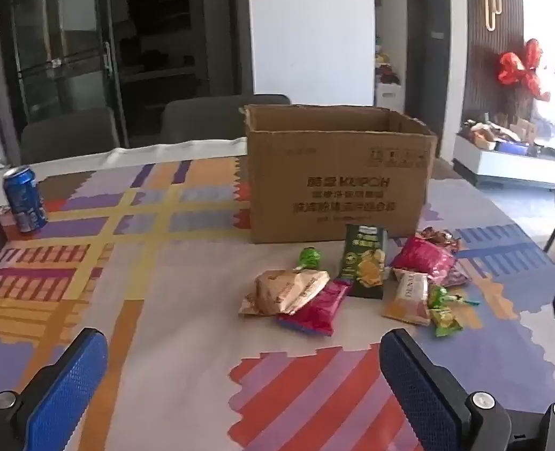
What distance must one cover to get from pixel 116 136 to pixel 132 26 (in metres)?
2.944

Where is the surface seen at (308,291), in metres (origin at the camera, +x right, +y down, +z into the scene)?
(0.028, 0.059, 0.289)

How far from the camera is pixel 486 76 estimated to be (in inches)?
82.90

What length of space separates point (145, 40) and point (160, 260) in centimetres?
358.7

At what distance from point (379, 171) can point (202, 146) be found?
539mm

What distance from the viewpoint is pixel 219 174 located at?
24.86 inches

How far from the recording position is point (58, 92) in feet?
4.796

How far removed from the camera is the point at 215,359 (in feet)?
0.882

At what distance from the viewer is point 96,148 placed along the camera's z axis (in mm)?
897

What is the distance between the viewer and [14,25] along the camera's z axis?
45.96 inches

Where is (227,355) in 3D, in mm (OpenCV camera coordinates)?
(-43, 115, 273)

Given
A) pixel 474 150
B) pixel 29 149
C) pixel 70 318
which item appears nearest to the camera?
pixel 70 318

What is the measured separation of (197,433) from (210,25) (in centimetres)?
176.9

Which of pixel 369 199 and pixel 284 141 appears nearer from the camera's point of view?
pixel 284 141

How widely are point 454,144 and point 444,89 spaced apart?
2.377ft

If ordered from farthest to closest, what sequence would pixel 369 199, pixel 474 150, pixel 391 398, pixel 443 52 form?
pixel 443 52
pixel 474 150
pixel 369 199
pixel 391 398

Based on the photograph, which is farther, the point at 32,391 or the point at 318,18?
the point at 318,18

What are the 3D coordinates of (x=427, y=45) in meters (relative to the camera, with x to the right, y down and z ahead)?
(1.677, -1.946, 2.938)

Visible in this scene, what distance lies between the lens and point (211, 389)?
0.242 m

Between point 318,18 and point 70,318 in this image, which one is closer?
point 70,318

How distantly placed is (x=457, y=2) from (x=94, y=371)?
3066mm

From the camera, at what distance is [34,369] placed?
9.14 inches

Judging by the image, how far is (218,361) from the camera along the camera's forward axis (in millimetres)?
268
